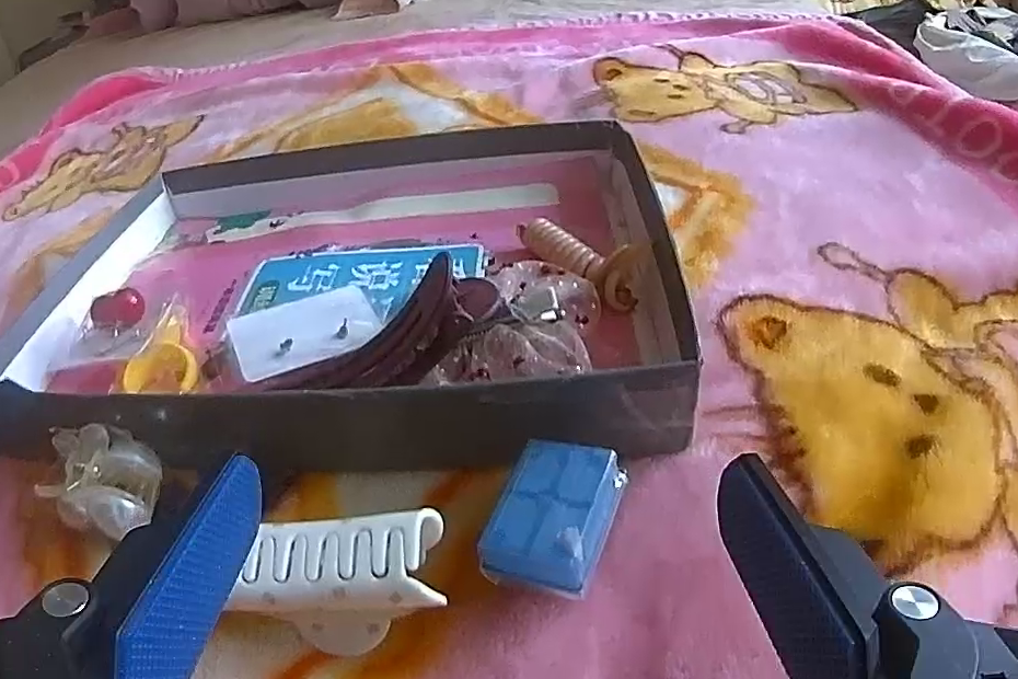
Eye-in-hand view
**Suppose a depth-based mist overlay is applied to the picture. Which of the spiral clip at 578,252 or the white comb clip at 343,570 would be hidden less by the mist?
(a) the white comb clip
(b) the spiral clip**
a

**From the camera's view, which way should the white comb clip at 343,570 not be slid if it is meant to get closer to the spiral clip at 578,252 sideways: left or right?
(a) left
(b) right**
a

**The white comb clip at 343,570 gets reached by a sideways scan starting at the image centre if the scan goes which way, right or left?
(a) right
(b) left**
b

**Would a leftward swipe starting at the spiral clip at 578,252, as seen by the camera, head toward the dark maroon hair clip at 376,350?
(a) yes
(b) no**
a

